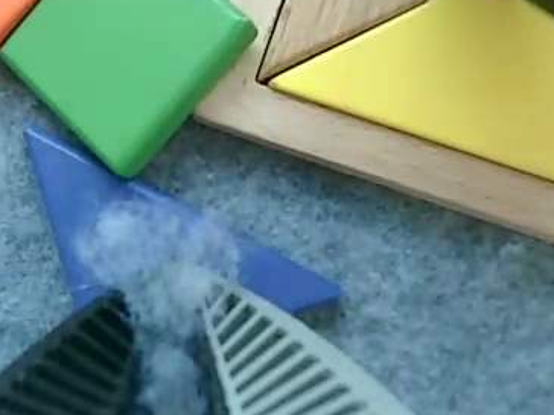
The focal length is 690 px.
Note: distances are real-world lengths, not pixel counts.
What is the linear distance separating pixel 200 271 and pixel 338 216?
0.030 meters

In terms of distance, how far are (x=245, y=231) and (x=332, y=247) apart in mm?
17

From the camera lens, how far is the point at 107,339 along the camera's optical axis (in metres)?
0.107

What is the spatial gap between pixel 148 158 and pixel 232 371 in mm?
42

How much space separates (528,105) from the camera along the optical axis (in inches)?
4.93

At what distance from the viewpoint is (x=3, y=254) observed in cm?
12.8

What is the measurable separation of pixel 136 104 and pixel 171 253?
0.087 ft

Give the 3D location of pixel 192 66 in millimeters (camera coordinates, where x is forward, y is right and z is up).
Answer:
(114, -14, 24)

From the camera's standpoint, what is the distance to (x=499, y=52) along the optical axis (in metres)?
0.125

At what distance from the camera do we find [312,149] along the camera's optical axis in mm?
124

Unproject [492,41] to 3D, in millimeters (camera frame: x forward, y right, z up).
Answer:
(126, 38, 30)

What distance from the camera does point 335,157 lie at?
0.406 feet

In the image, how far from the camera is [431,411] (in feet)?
0.432

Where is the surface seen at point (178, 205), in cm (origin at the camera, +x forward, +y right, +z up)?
(12.1, -1.7, 0.0)

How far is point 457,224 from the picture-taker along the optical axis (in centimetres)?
13.3

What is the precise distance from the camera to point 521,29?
0.126m

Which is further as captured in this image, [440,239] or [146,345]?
[440,239]

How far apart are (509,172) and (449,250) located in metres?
0.018
